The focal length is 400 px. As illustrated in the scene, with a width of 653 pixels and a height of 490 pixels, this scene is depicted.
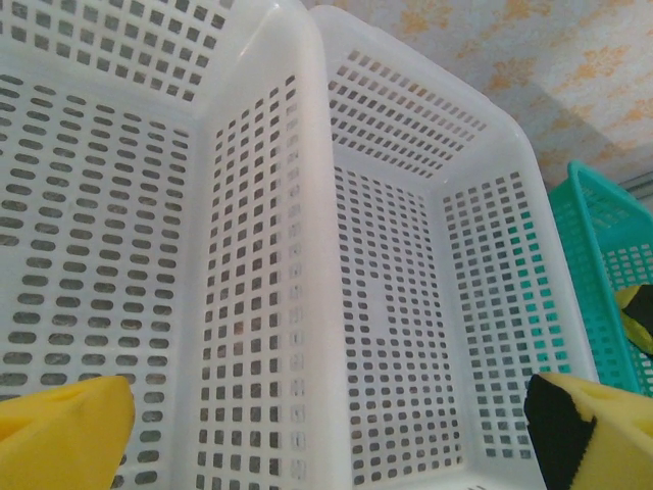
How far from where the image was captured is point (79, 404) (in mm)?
77

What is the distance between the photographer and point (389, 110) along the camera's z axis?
0.343 meters

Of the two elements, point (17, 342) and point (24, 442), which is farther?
point (17, 342)

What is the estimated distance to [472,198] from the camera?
404mm

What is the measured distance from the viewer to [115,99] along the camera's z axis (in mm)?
257

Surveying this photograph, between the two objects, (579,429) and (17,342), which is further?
(17,342)

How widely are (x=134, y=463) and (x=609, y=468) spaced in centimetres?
21.7

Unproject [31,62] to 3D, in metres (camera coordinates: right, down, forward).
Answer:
(-0.170, -0.107, 0.233)

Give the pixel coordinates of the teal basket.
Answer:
[602,276]

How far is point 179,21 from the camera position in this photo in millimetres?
236

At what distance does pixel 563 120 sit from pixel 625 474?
0.577 m

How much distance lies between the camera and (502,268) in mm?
376

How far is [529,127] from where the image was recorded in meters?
0.535

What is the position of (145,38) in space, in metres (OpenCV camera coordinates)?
(-0.108, -0.127, 0.244)

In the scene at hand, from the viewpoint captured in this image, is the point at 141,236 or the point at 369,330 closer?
the point at 141,236

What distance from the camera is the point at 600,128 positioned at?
0.550m

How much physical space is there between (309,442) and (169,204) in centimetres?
17.1

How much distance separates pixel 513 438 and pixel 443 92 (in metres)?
0.293
